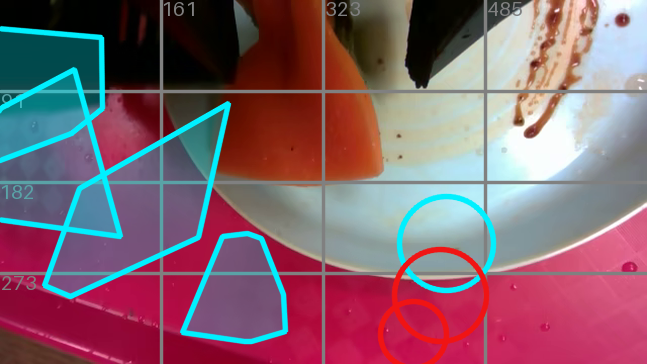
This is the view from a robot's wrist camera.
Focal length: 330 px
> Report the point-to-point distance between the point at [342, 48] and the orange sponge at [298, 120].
Around 24 mm
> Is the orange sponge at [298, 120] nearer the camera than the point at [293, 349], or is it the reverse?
The orange sponge at [298, 120]
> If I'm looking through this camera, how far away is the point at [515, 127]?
Around 112 mm
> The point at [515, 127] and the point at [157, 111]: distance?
Around 148 mm
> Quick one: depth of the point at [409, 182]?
Around 121 mm
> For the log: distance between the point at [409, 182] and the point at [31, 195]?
Around 193 mm
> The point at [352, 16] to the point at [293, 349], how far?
Around 136 mm
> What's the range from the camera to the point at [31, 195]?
Around 172 mm
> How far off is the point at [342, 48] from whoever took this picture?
Around 92 mm
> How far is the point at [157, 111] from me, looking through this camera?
Around 150 mm
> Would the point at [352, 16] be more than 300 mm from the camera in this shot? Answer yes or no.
No
